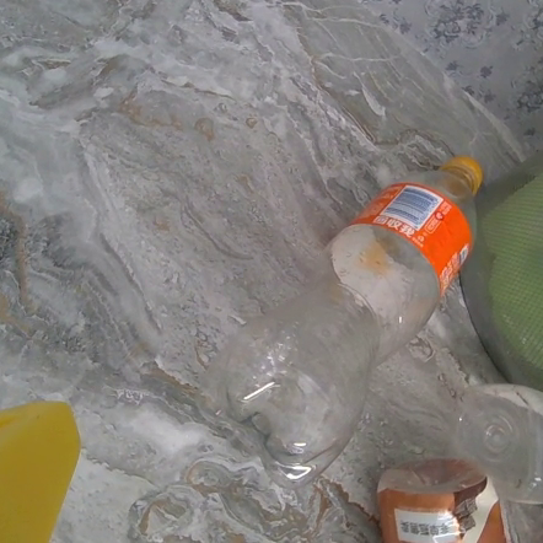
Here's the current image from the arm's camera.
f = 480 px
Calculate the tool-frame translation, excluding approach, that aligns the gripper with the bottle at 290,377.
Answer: left by 1.0 cm, down by 6.2 cm
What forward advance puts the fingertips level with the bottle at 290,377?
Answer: 8.8 cm
